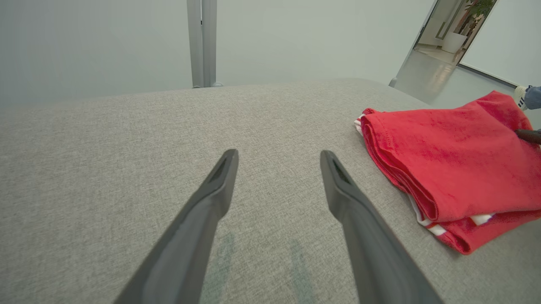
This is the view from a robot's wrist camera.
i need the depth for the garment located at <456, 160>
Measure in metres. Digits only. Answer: 0.22
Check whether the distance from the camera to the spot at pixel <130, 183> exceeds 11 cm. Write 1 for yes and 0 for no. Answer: 1
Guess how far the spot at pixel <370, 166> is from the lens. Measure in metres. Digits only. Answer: 0.23
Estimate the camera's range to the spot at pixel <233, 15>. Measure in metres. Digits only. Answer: 0.56
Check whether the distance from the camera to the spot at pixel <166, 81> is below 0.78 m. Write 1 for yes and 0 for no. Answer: 1
